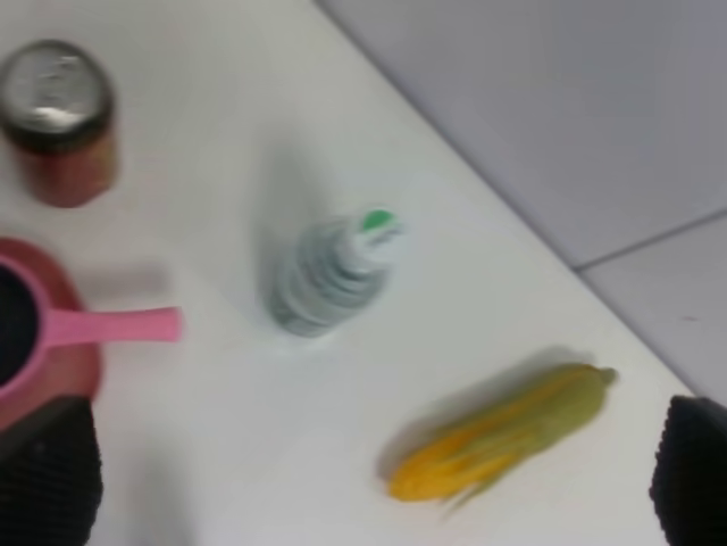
Query: Give me the range from the camera to the saucepan at (x=109, y=325). I need it in centimetres. Digits only.
Result: 36.4
Query: How far from the camera would you say pixel (x=139, y=281) is? I need it in centimetres. Digits only.
Result: 47.4
Query: Could you estimate how far pixel (x=209, y=125) is from the camera? I need it in centimetres. Digits only.
Result: 51.8
Query: Let me know the depth of pixel (x=428, y=178). I need it in centimetres. Digits only.
Result: 56.5
